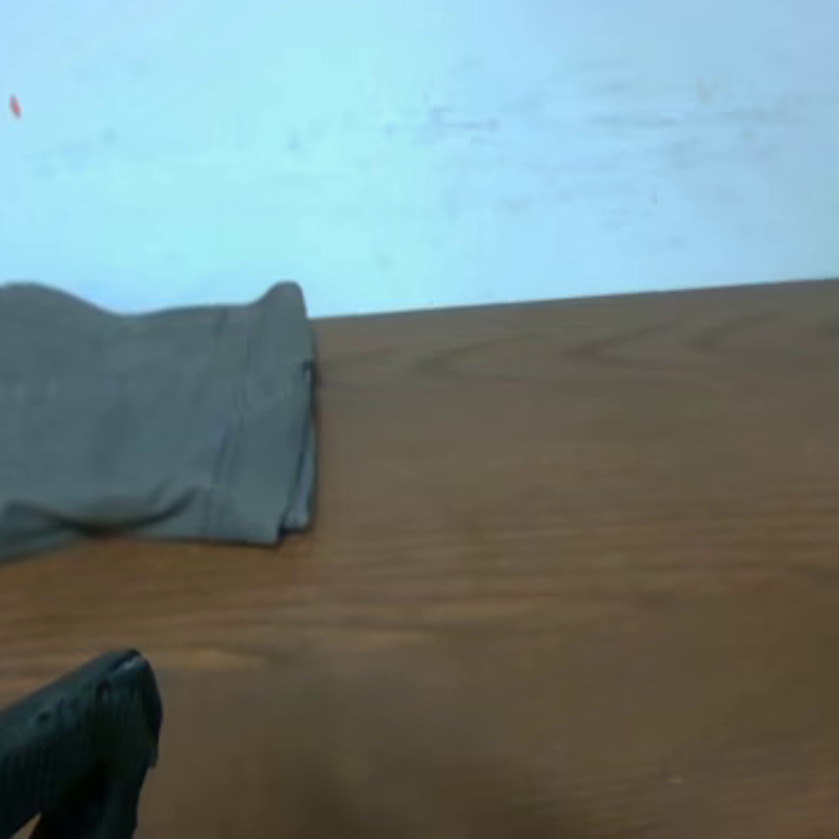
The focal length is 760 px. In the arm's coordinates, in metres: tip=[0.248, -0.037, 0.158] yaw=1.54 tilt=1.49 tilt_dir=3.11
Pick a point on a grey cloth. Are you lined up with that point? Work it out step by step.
Grey cloth: at (50, 422)
Where the gripper would land if lowered straight down: below the picture
Gap right in the picture ~ -0.252 m
Gap up in the picture ~ 0.286 m
Picture right, in the arm's axes = (cos(yaw), sin(yaw)) = (cos(1.54), sin(1.54)) = (0.031, 1.000)
Picture up, in the arm's axes = (-sin(yaw), cos(yaw)) = (-1.000, 0.031)
Move = gap right * picture right + gap up * picture up = -0.252 * (0.031, 1.000) + 0.286 * (-1.000, 0.031) = (-0.294, -0.243) m
New position = tip + move = (0.248, -0.037) + (-0.294, -0.243) = (-0.046, -0.280) m
Length of the move = sqrt((-0.294)**2 + (-0.243)**2) = 0.381 m
Lined up (within 0.02 m)? 0.381 >= 0.02, so no
